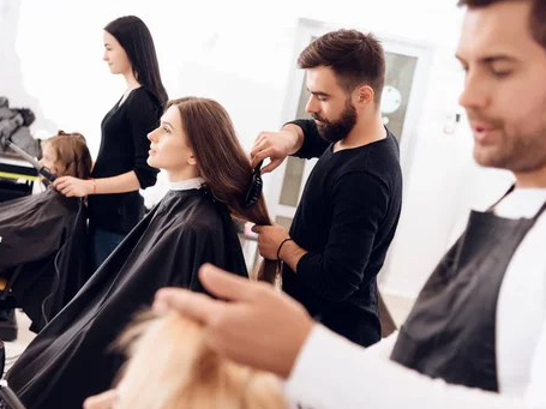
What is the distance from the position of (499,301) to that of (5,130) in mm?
5335

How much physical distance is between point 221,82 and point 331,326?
452cm

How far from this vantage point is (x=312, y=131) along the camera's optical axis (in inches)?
88.9

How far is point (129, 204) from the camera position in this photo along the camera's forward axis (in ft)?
10.3

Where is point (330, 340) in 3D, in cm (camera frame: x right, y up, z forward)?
(5, -12, 65)

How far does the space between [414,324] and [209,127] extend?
4.70 ft

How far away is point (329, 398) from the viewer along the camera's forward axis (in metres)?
0.64

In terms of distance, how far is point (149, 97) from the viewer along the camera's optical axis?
119 inches

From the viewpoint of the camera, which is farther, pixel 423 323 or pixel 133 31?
pixel 133 31

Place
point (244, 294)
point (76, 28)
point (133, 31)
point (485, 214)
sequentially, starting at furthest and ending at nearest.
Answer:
1. point (76, 28)
2. point (133, 31)
3. point (485, 214)
4. point (244, 294)

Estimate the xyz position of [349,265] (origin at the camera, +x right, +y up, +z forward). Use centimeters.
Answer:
(19, -15, 183)

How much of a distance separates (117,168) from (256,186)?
3.34ft

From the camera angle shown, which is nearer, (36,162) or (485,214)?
(485,214)

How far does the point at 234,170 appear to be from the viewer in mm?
2286

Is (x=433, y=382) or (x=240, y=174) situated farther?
(x=240, y=174)

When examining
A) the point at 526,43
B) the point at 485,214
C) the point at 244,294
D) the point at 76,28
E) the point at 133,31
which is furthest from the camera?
the point at 76,28

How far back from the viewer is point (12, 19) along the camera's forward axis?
609cm

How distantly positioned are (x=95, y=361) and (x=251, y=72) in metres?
4.60

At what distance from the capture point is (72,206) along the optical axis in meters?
3.35

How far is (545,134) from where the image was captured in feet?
2.75

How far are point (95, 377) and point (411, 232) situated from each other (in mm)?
4949

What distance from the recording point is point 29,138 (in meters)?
5.68

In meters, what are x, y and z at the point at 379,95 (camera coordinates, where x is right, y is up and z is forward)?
(0.28, 0.29, 2.00)
